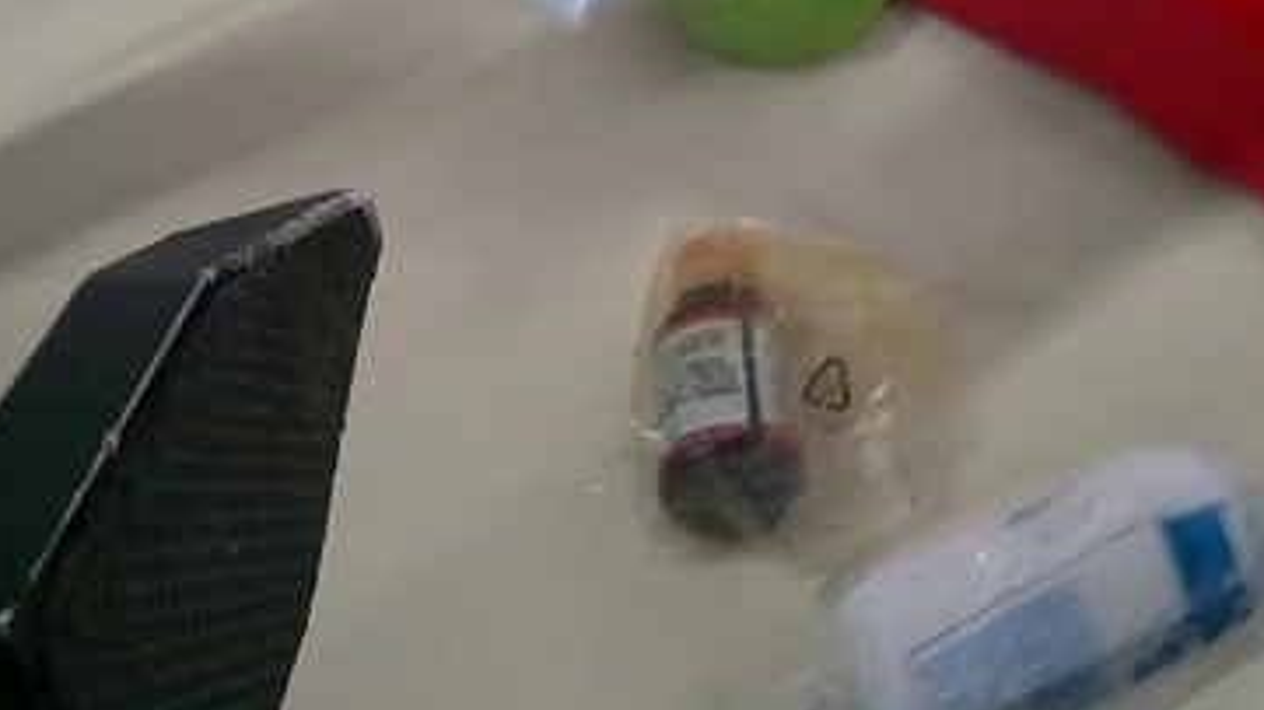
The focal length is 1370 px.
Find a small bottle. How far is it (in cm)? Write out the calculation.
Location: (730, 442)
Edges: (658, 389), (794, 383)
Size in pixels = sqrt((794 - 658)^2 + (389 - 383)^2) = 136 px
Physical size: about 2.5 cm
Depth = focal length * physical size / size in pixels = 1370 * 2.5 / 136 = 25.2 cm
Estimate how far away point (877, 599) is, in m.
0.22
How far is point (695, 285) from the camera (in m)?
0.28
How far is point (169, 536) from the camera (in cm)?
6.7
